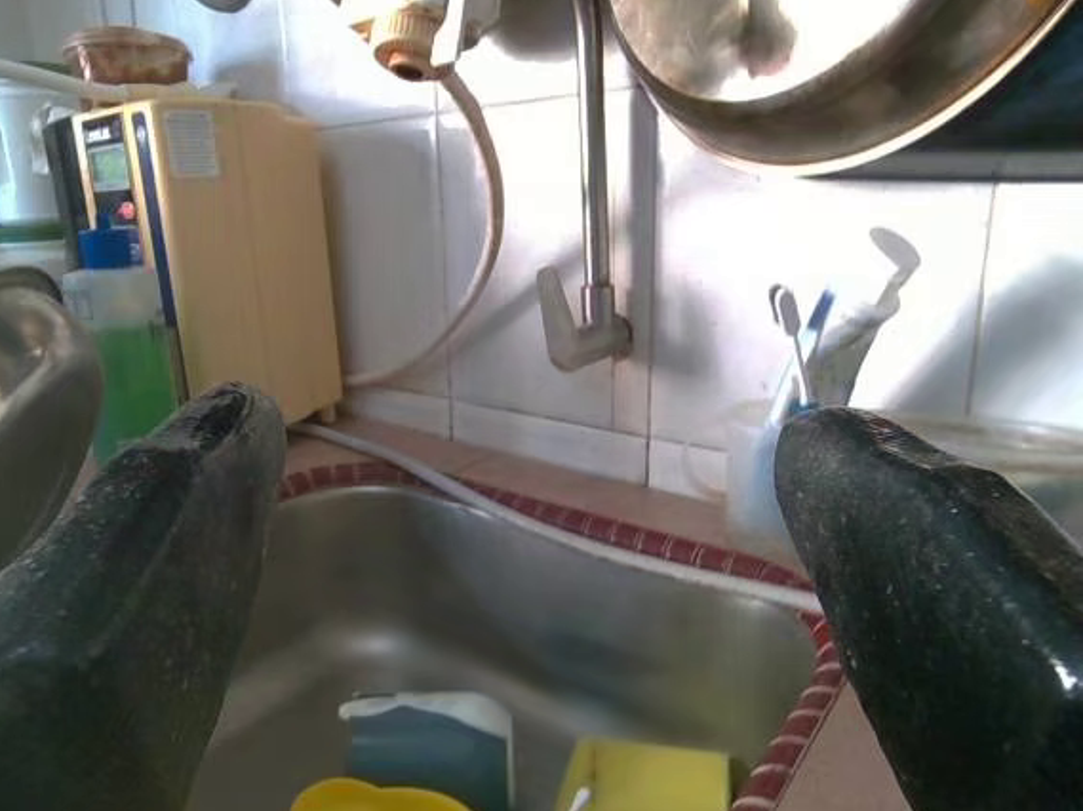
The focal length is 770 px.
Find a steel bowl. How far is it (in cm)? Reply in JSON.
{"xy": [802, 54], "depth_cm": 35.4}
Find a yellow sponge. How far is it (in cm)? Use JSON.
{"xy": [661, 796], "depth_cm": 42.5}
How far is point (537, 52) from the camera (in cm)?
53.3
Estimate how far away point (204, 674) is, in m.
0.071
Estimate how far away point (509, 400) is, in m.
0.618
